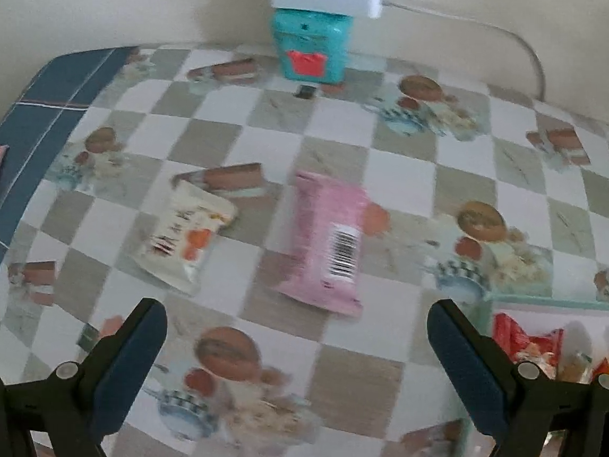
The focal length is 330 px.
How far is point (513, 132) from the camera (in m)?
0.305
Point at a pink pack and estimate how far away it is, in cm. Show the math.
Pixel: (329, 206)
Edge pixels: (317, 306), (338, 180)
Size in pixels = √((338 - 317)² + (306 - 180)²) = 128 px
Actual size ≈ 9.8 cm
Depth = focal length × actual size / size in pixels = 330 × 9.8 / 128 = 25.3 cm
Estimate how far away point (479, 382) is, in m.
0.069
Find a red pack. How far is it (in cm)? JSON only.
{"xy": [542, 350], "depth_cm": 17.6}
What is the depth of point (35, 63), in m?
0.527
